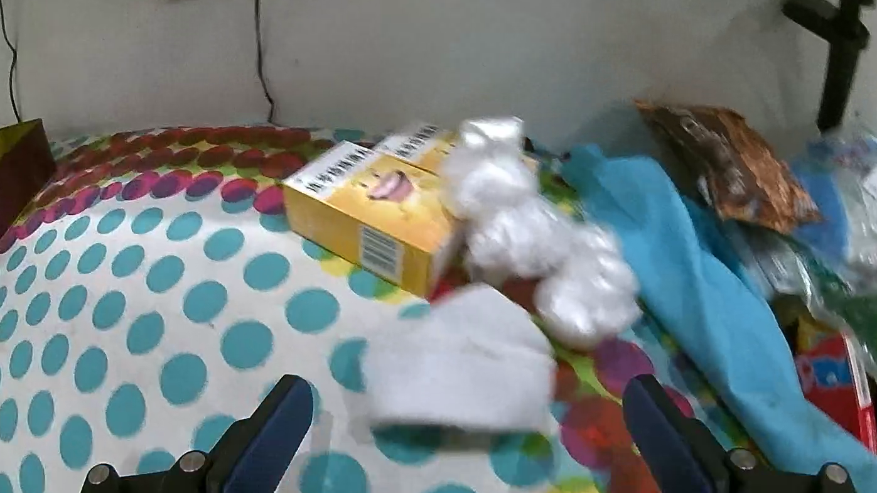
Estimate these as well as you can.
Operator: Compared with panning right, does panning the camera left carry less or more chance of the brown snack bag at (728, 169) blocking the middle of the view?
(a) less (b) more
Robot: (a) less
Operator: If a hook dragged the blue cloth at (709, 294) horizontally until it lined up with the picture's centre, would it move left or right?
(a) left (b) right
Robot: (a) left
